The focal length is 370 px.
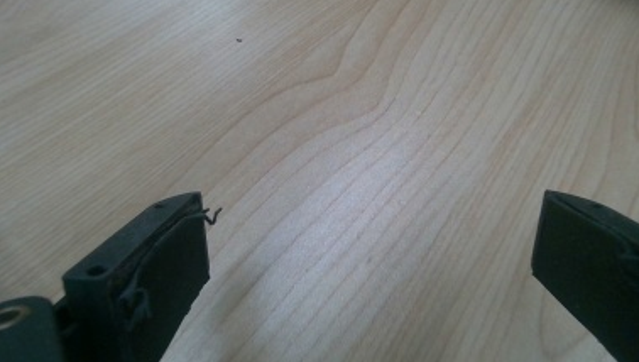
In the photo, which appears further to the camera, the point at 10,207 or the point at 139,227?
the point at 10,207

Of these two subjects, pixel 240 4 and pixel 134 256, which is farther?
pixel 240 4

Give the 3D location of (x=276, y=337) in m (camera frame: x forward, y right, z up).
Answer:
(0.110, -0.013, -0.047)

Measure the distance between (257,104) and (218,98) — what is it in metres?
0.02

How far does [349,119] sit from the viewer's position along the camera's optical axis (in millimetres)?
146

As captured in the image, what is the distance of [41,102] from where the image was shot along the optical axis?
5.93 inches

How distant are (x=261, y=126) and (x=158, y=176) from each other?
1.66 inches

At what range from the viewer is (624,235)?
0.217 feet

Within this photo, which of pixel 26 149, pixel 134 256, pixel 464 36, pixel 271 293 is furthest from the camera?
pixel 464 36

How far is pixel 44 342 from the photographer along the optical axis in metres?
0.05

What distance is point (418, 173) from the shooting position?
13.6 centimetres

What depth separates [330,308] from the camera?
11.4cm

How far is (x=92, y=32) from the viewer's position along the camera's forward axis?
0.555ft

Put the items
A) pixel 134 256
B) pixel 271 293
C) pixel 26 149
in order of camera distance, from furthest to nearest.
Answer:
pixel 26 149 > pixel 271 293 > pixel 134 256

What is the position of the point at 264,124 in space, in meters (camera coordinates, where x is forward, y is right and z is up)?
(0.145, -0.021, 0.022)

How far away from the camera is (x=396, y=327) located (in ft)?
0.37

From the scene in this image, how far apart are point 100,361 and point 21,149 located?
117mm

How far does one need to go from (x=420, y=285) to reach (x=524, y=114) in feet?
0.28

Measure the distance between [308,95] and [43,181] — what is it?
10.3 cm

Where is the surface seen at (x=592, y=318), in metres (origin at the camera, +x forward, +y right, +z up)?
(0.073, 0.057, -0.029)

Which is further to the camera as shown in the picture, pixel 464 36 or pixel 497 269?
pixel 464 36

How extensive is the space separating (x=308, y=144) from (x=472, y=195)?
0.208ft

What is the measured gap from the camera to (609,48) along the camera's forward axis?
6.59 inches
